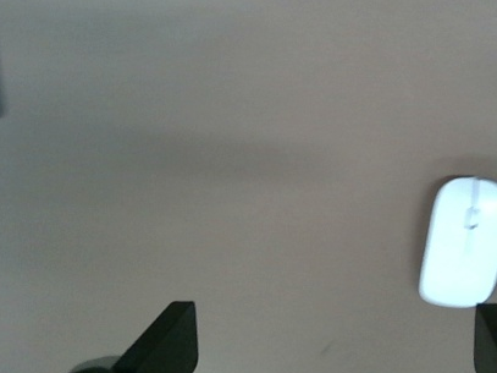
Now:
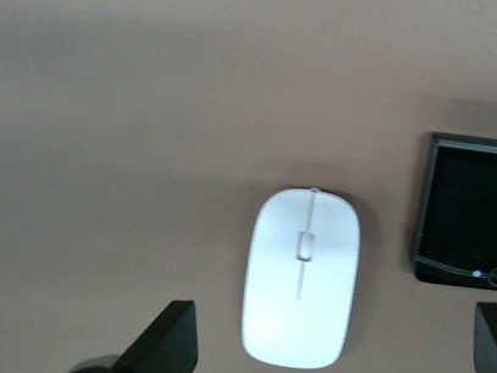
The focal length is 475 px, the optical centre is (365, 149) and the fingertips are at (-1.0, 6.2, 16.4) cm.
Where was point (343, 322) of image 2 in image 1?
[496, 272]
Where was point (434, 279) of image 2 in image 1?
out of view
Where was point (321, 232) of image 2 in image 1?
[482, 208]
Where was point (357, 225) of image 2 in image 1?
out of view
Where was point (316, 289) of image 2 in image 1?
[478, 248]
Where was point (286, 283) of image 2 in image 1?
[457, 245]
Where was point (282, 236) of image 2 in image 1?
[455, 211]
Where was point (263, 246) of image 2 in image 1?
[440, 218]
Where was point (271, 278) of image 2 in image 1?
[447, 241]
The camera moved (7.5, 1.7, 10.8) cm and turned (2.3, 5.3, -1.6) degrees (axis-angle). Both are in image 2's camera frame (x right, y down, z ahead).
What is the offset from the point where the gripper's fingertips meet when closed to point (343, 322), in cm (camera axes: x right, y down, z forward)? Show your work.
Match in image 1: (496, 272)
Lens distortion: small
Without the rotation = (496, 272) rotated by (-2.3, -5.3, 1.6) degrees = (447, 293)
Shift in x = 447 − 343 = 104 px
Pixels from centre = 447 − 365 = 82 px
Depth = (focal length × move right − pixels from centre × move ahead) ÷ shift = (475 × 7.5 − 82 × 10.8) ÷ 104 = (3562.5 − 885.6) ÷ 104 = 2676.9 ÷ 104 = 25.7 cm
Right of the camera = (x − centre x) × depth ÷ focal length = (343 − 365) × 25.7 ÷ 475 = -1.2 cm
Down from the camera = (y − centre y) × depth ÷ focal length = (322 − 149) × 25.7 ÷ 475 = 9.4 cm
Offset = (right, down, depth) − fingertips = (-1.2, 9.4, 25.7) − (-1.0, 6.2, 16.4) = (-0.2, 3.2, 9.3) cm
Between the fingers? no
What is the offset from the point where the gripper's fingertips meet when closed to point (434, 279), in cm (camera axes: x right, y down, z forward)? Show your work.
Match in image 1: out of view, so can't triangulate
Estimated depth ≈ 26.1 cm
Right of the camera = (x − centre x) × depth ÷ focal length = (434 − 365) × 26.1 ÷ 475 = 3.8 cm
Down from the camera = (y − centre y) × depth ÷ focal length = (279 − 149) × 26.1 ÷ 475 = 7.1 cm
Offset = (right, down, depth) − fingertips = (3.8, 7.1, 26.1) − (-1.0, 6.2, 16.4) = (4.8, 0.9, 9.7) cm
Between the fingers? no
